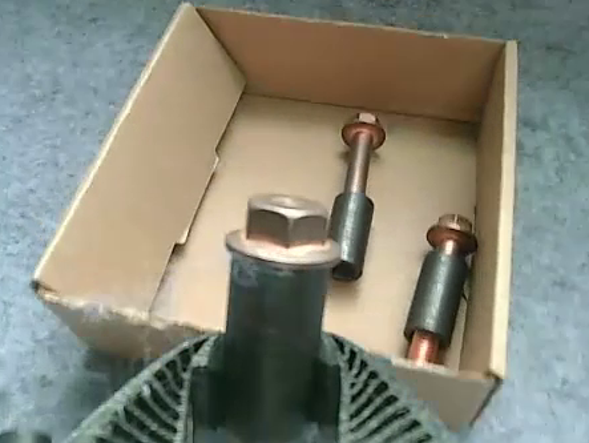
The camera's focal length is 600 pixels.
I want the one farther from the camera, the spot at pixel (165,145) or the spot at pixel (233,334). the spot at pixel (165,145)
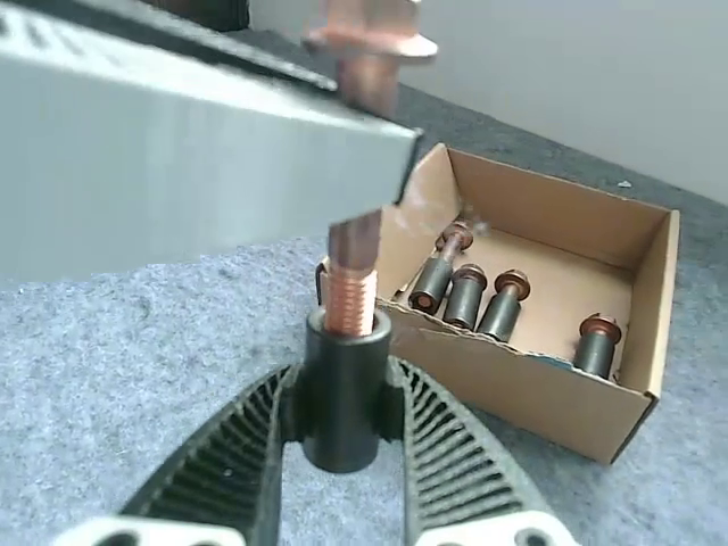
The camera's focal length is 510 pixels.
I want the one farther from the camera, the spot at pixel (59,386) or the spot at pixel (520,276). the spot at pixel (520,276)
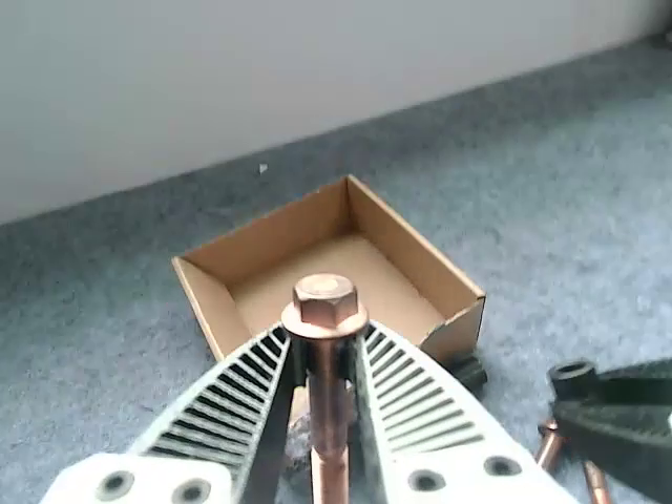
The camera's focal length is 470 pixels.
I want the one farther from the camera, the spot at pixel (459,352) or the spot at pixel (668,420). the spot at pixel (459,352)
